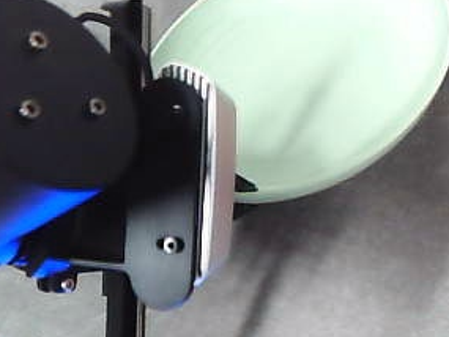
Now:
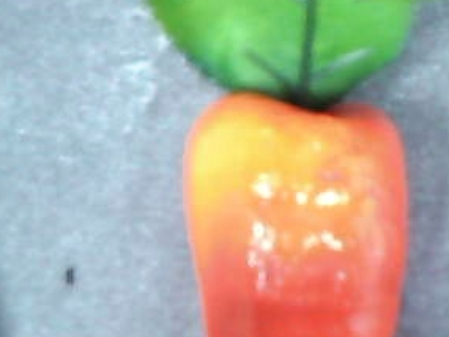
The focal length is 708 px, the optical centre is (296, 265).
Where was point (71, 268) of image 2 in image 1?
out of view
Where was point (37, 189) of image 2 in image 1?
out of view
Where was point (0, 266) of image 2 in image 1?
out of view
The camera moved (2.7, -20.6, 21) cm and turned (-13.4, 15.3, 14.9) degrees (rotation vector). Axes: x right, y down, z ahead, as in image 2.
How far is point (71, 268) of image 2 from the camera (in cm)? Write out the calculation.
Same point in image 1: out of view, so can't triangulate
Depth ≈ 15.8 cm
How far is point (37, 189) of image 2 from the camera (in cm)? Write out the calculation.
Same point in image 1: out of view, so can't triangulate
Depth ≈ 16.0 cm
